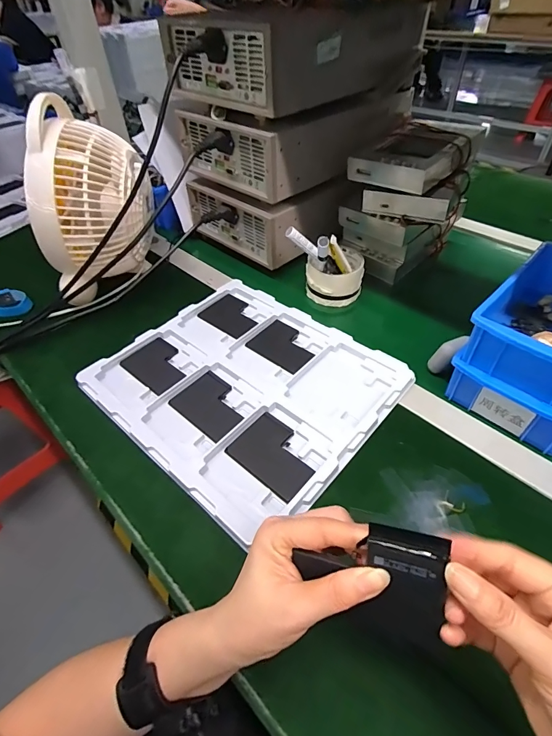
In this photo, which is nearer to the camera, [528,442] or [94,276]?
[528,442]

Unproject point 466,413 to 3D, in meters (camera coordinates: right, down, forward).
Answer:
(0.218, 0.052, 0.435)

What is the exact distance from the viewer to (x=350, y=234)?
644 millimetres

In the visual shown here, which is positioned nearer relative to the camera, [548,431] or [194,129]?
[548,431]

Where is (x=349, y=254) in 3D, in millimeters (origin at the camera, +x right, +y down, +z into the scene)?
(114, -176, 590)

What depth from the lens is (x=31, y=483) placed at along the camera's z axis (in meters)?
1.133

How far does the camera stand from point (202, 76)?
51.3 cm

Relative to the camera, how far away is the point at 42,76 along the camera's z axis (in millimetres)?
1558

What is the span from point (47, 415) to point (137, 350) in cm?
13.0

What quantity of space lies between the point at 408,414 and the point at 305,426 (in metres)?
0.119

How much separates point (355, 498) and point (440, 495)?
0.268 feet

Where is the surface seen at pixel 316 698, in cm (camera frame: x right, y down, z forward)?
(2.8, 23.1, 26.5)

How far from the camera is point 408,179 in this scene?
0.626 m

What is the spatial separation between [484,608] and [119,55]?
5.164 ft

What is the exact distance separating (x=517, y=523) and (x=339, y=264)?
1.188 feet

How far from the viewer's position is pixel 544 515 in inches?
13.96

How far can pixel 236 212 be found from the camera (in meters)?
0.610

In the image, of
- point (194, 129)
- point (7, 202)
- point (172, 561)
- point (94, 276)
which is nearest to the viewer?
point (172, 561)

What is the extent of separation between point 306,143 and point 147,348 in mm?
360

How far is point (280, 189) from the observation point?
21.12 inches

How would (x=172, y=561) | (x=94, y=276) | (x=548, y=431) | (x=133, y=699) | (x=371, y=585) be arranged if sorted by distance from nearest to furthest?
(x=371, y=585) → (x=133, y=699) → (x=172, y=561) → (x=548, y=431) → (x=94, y=276)

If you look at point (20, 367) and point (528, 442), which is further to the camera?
point (20, 367)

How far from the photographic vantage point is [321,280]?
0.553 m
